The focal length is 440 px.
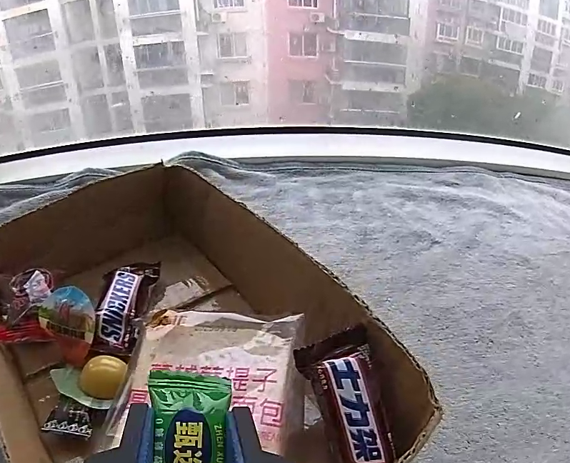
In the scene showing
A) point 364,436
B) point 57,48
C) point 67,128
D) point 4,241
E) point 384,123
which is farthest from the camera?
point 384,123

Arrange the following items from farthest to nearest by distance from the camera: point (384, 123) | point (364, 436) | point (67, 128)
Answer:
point (384, 123), point (67, 128), point (364, 436)

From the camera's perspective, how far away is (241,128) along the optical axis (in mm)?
453

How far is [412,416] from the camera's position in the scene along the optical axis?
18.3 centimetres

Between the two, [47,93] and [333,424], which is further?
[47,93]

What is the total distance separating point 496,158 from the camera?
18.91 inches

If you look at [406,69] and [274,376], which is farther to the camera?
[406,69]

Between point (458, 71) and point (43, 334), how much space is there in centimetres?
47.3

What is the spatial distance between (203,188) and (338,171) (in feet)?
0.603

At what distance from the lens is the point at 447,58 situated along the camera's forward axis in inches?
17.26

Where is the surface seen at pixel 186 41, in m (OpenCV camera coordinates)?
(-0.084, -0.187, 0.393)

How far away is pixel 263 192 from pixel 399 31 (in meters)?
0.227

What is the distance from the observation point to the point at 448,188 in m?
0.434

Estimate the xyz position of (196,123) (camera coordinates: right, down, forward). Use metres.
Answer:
(-0.088, -0.114, 0.443)

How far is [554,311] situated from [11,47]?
54.1 cm

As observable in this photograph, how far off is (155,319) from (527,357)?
248 millimetres

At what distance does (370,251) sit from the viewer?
0.342 m

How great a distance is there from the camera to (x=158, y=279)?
11.53 inches

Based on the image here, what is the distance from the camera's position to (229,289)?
0.294 metres

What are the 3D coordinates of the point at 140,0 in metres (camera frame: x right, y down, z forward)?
(-0.120, -0.223, 0.359)

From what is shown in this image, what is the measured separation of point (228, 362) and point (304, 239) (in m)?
0.170

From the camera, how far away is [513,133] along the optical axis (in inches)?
19.67

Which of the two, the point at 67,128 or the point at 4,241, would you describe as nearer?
the point at 4,241
